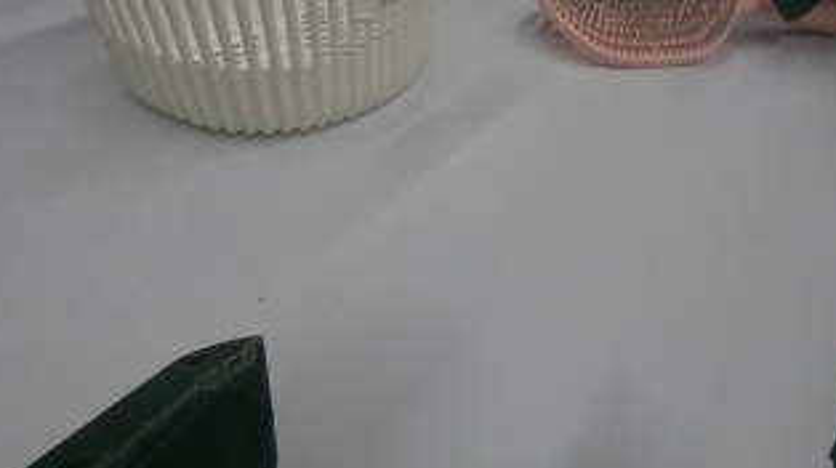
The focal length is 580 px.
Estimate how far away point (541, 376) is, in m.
0.187
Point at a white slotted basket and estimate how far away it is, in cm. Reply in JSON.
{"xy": [243, 65], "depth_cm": 21.4}
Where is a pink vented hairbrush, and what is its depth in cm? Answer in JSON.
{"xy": [627, 33], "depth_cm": 33.1}
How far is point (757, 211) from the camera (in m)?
0.257
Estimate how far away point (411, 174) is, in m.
0.242
